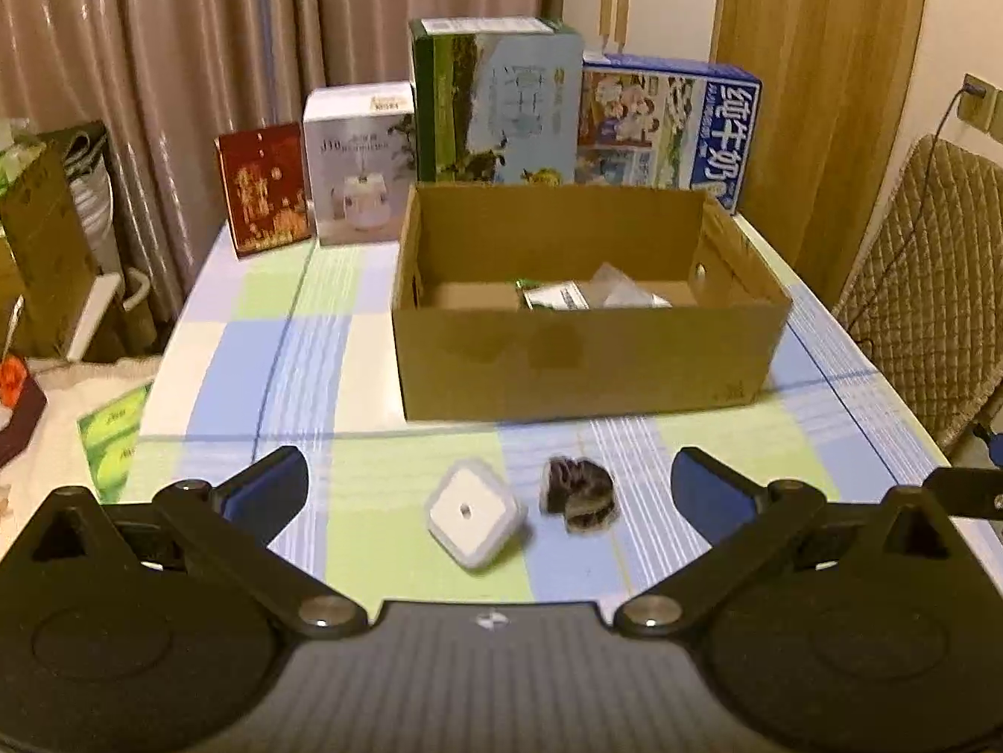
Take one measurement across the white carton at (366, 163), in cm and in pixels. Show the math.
Physical size ≈ 13.4 cm
Opposite edges: (305, 166), (415, 161)
Size in the image = sqrt((415 - 305)^2 + (166 - 161)^2) = 110 px
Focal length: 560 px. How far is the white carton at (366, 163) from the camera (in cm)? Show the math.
Depth = focal length * physical size / size in the image = 560 * 13.4 / 110 = 68.2 cm
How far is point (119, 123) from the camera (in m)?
1.270
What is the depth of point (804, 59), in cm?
76.2
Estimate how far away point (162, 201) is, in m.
1.496
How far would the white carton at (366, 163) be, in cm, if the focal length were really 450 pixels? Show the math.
Depth = focal length * physical size / size in the image = 450 * 13.4 / 110 = 54.8 cm
